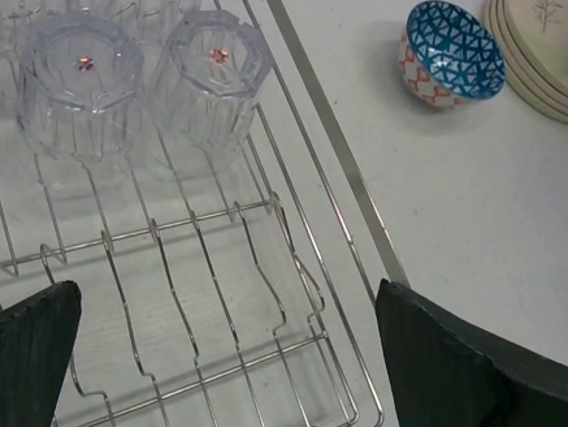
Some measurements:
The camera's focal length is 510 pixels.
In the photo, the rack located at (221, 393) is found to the left of the gripper.
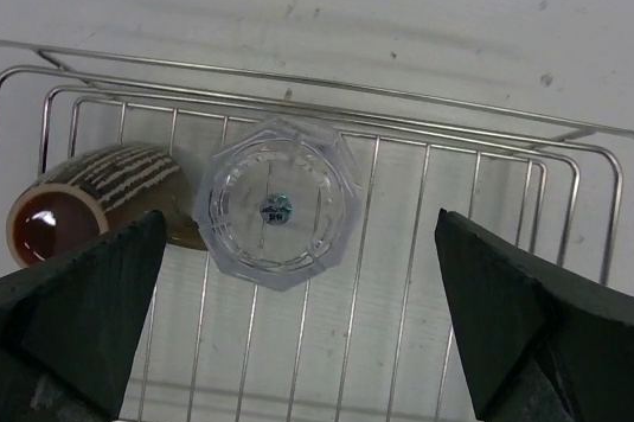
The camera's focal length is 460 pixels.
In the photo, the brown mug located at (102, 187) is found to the left of the gripper.
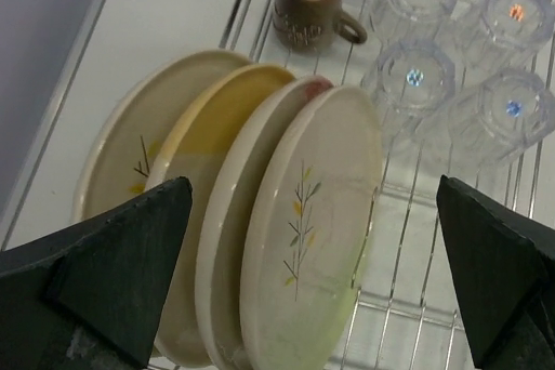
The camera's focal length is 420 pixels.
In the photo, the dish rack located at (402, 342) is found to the right of the gripper.
